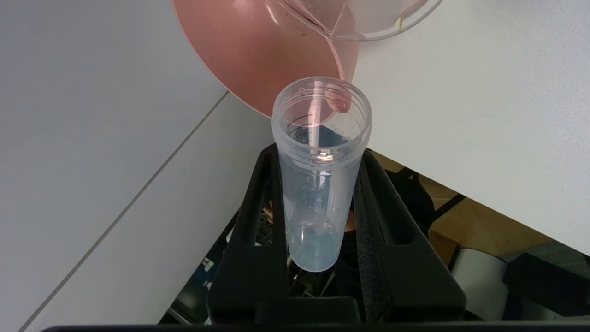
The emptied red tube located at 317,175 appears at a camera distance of 10.5 cm.
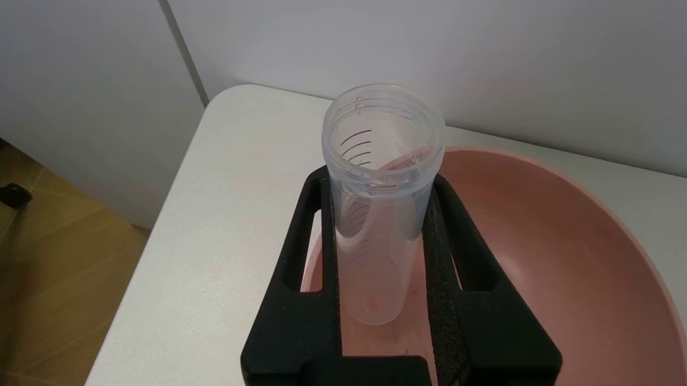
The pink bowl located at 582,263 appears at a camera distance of 17.6 cm.
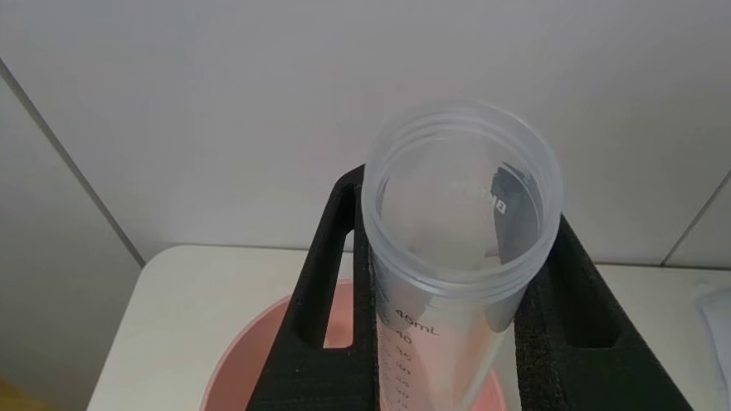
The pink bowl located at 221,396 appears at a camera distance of 27.9 cm.
